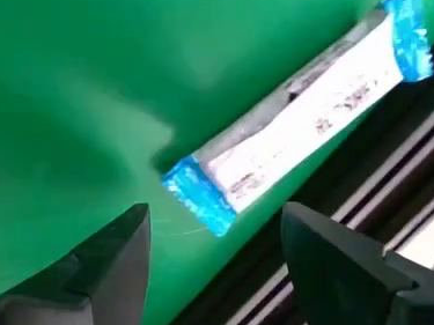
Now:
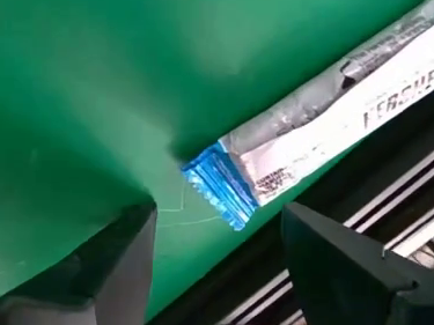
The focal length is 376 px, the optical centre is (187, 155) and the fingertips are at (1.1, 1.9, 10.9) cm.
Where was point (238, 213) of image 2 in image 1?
[218, 219]
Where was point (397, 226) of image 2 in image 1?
[395, 226]
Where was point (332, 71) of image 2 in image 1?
[280, 88]
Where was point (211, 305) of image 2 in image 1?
[210, 319]
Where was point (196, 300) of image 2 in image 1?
[196, 313]
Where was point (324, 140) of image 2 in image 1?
[282, 148]
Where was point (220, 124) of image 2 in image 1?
[191, 138]
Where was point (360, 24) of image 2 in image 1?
[302, 48]
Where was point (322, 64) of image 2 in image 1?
[274, 82]
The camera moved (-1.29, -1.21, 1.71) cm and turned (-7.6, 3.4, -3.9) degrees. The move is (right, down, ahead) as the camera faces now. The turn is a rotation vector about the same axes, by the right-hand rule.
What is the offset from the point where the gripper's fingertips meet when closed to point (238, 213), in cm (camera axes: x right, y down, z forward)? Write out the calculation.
Match in image 1: (218, 219)
Lens distortion: small
Without the rotation = (218, 219) rotated by (7.6, -3.4, 3.9) degrees = (193, 170)
Shift in x = 193 - 238 = -45 px
Pixels from centre = 193 - 187 = 6 px
Depth = (focal length * move right - pixels from centre * move ahead) / shift = (376 * (-1.29) - 6 * 1.71) / (-45) = (-485.04 - 10.26) / (-45) = -495.3 / (-45) = 11.0 cm
Right of the camera = (x - centre x) * depth / focal length = (238 - 187) * 11.0 / 376 = 1.5 cm
Down from the camera = (y - centre y) * depth / focal length = (213 - 155) * 11.0 / 376 = 1.7 cm
From the fingertips = (right, down, depth) - fingertips = (1.5, 1.7, 11.0) - (1.1, 1.9, 10.9) = (0.4, -0.2, 0.1) cm
Is that point where the fingertips would close? yes
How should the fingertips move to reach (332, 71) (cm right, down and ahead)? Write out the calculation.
Match in image 1: (280, 88)
Lens distortion: small
Without the rotation = (280, 88) rotated by (7.6, -3.4, 3.9) degrees = (265, 42)
Shift in x = 265 - 332 = -67 px
Pixels from centre = 265 - 187 = 78 px
Depth = (focal length * move right - pixels from centre * move ahead) / shift = (376 * (-1.29) - 78 * 1.71) / (-67) = (-485.04 - 133.38) / (-67) = -618.42 / (-67) = 9.2 cm
Right of the camera = (x - centre x) * depth / focal length = (332 - 187) * 9.2 / 376 = 3.5 cm
Down from the camera = (y - centre y) * depth / focal length = (71 - 155) * 9.2 / 376 = -2.1 cm
From the fingertips = (right, down, depth) - fingertips = (3.5, -2.1, 9.2) - (1.1, 1.9, 10.9) = (2.4, -4.0, -1.7) cm
Is that point where the fingertips would close? no
